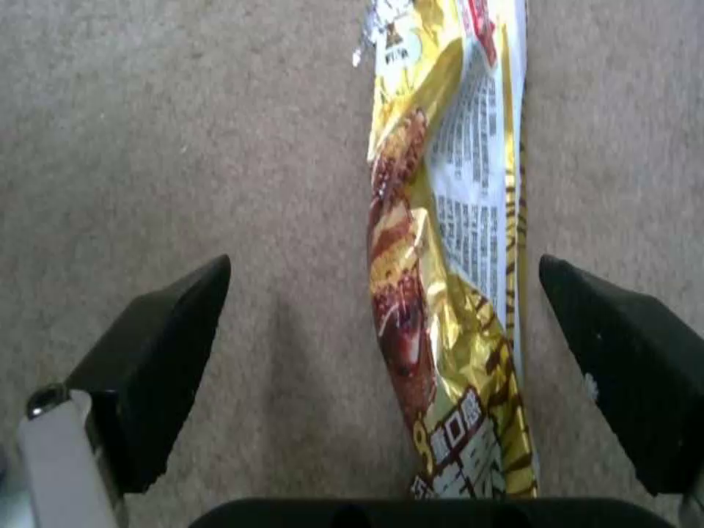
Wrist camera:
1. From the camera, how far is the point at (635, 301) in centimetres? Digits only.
8.7
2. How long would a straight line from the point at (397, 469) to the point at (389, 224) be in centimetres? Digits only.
6.2
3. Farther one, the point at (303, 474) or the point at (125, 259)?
point at (125, 259)
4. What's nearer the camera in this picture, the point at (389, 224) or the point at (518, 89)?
point at (389, 224)
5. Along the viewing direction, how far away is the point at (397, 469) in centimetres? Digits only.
12.1
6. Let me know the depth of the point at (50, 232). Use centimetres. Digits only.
15.6
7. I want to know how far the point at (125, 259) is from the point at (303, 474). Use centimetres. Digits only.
10.0
